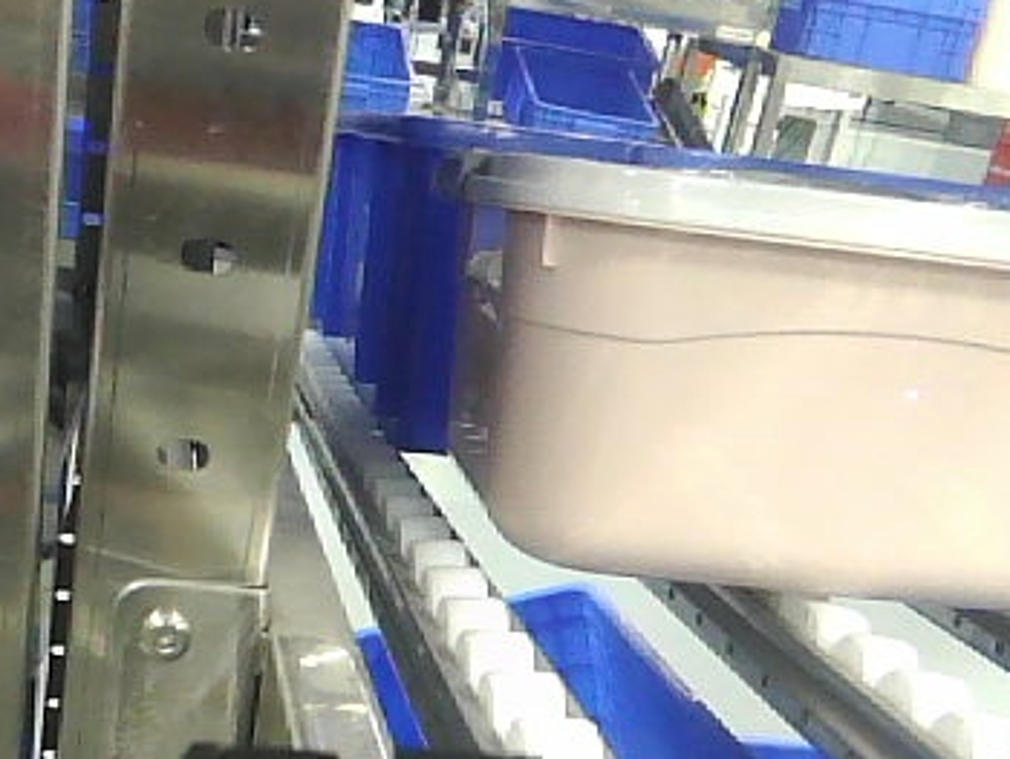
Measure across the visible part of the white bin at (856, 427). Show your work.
Physical span ≈ 15.7 cm
Endpoints: (838, 594), (882, 198)
Apparent span = √((882 − 838)² + (594 − 198)²) = 398 px
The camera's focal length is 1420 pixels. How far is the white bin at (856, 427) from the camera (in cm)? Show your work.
Depth = focal length × physical span / apparent span = 1420 × 15.7 / 398 = 56.0 cm
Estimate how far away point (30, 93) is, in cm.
29.0
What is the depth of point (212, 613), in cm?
35.1
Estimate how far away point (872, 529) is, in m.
0.56
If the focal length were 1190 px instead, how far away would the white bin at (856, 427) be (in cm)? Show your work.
Depth = focal length × physical span / apparent span = 1190 × 15.7 / 398 = 46.9 cm
